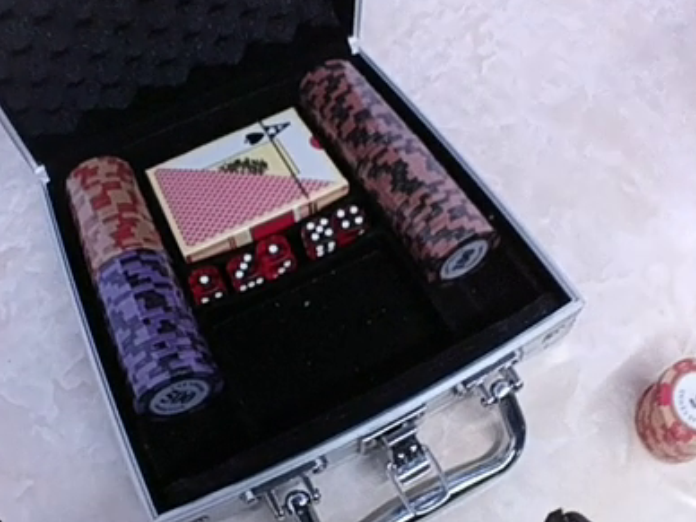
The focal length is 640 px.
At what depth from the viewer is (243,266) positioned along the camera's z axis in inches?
11.78

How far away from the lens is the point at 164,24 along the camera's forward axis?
294mm

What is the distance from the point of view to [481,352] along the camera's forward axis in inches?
10.21

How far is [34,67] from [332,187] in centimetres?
15.9

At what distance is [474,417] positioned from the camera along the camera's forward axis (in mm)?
275

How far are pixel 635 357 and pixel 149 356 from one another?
0.742 ft

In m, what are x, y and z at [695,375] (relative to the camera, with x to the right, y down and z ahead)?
(0.153, 0.050, 0.247)

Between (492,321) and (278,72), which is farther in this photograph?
(278,72)

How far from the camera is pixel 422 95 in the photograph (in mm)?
390

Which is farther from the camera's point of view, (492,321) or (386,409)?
(492,321)

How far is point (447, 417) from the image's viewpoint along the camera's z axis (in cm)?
27.6

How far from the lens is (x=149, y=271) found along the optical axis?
10.74 inches

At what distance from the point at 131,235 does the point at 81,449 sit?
104 millimetres

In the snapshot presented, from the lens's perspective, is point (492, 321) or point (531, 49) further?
point (531, 49)

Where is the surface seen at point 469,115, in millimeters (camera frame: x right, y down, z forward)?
(76, -88, 380)

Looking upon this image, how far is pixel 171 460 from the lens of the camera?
9.72 inches

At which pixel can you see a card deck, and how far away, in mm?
[241,185], 320 mm

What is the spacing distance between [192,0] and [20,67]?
3.65 inches
